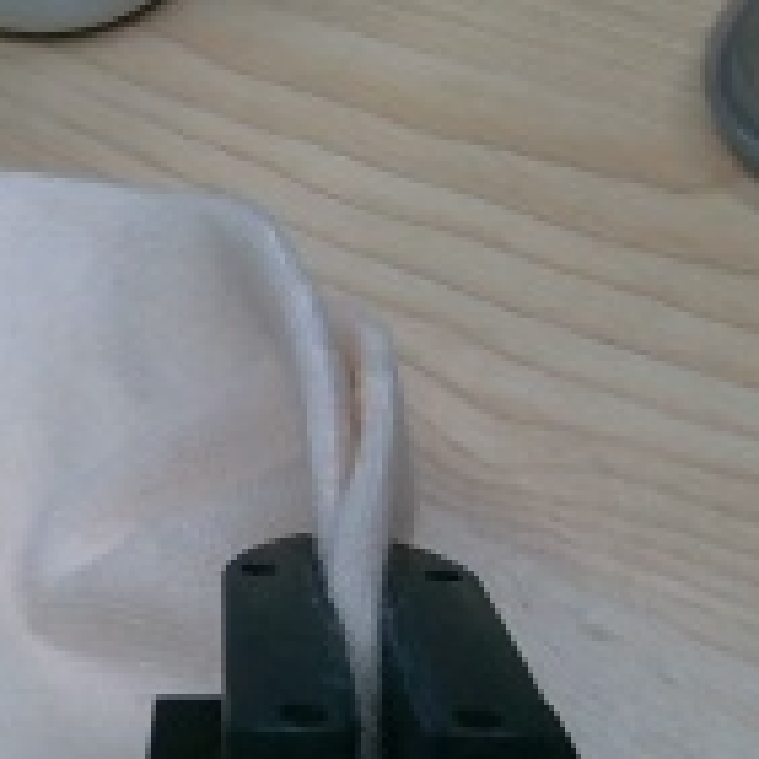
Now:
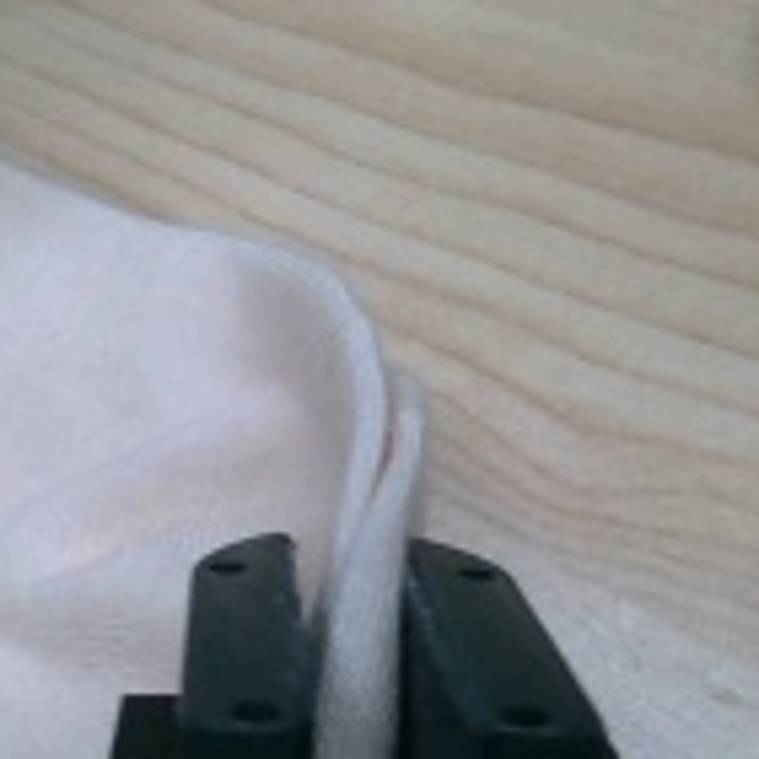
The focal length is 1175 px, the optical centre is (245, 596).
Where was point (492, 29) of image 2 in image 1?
[456, 80]
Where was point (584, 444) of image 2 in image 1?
[499, 428]
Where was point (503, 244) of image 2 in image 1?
[447, 264]
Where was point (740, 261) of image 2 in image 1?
[649, 275]
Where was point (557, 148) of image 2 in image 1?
[501, 181]
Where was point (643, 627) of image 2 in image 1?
[534, 577]
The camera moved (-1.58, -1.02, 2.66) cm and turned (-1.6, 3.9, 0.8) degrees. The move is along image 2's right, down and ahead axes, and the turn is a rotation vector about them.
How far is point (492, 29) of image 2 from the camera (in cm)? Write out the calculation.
Match in image 1: (456, 80)
Lens distortion: small
With the camera's turn undone = (456, 80) rotated by (1.6, -3.9, -0.8) degrees = (369, 43)
Parallax in x = 369 - 492 = -123 px
Pixels from centre = 369 - 245 = 124 px
Depth = (focal length * move right - pixels from centre * move ahead) / parallax = (1175 * (-1.58) - 124 * 2.66) / (-123) = (-1856.5 - 329.84) / (-123) = -2186.34 / (-123) = 17.8 cm
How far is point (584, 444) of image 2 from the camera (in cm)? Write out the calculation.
Match in image 1: (499, 428)
Lens distortion: small
With the camera's turn undone = (499, 428) rotated by (1.6, -3.9, -0.8) degrees = (415, 394)
Parallax in x = 415 - 584 = -169 px
Pixels from centre = 415 - 245 = 170 px
Depth = (focal length * move right - pixels from centre * move ahead) / parallax = (1175 * (-1.58) - 170 * 2.66) / (-169) = (-1856.5 - 452.2) / (-169) = -2308.7 / (-169) = 13.7 cm
